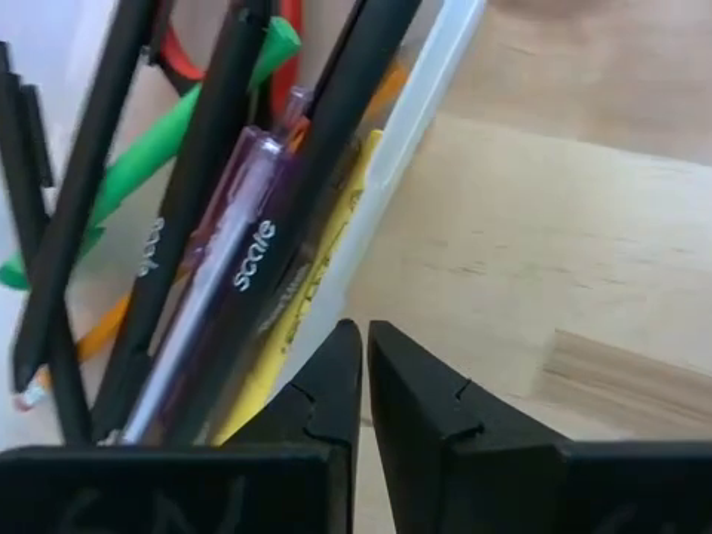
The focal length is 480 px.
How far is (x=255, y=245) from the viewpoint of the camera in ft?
0.401

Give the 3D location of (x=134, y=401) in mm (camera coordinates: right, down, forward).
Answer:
(-62, 37, 130)

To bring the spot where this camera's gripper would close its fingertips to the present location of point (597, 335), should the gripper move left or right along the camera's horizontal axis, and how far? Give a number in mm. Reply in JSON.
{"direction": "right", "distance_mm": 54}

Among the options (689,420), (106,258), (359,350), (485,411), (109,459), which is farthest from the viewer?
(106,258)

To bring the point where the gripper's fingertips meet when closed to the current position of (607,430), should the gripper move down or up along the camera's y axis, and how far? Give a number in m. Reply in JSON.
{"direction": "down", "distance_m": 0.021}

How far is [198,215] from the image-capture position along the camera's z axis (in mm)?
123

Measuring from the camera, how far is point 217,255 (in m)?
0.123

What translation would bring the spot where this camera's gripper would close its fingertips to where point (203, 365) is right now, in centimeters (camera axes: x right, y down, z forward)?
(-4.4, 0.8, 1.7)

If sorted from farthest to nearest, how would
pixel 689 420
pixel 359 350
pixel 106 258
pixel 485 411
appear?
1. pixel 106 258
2. pixel 689 420
3. pixel 359 350
4. pixel 485 411

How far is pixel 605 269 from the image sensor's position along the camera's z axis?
0.117 meters

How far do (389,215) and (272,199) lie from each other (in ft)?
0.106

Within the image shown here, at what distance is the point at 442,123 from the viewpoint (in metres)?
0.125

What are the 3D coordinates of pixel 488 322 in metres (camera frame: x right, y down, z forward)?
(0.034, 0.014, 0.126)

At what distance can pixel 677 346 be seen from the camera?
115 mm

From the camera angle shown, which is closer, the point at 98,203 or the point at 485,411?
the point at 485,411

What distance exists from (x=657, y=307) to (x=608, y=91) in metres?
0.051

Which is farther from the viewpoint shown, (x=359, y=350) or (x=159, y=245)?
(x=159, y=245)

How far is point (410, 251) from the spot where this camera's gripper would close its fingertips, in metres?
0.033

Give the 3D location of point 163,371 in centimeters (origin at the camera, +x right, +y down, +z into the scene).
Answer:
(-5.2, 2.8, 12.7)

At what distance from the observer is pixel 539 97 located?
0.118 meters

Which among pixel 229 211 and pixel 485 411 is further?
pixel 229 211

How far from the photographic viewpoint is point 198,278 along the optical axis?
0.125 m

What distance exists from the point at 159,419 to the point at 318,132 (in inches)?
3.44

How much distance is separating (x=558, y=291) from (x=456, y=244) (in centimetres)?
2.7

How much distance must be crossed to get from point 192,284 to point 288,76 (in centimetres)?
6.3

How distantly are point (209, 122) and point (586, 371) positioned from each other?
0.110 m

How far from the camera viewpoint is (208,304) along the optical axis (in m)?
0.125
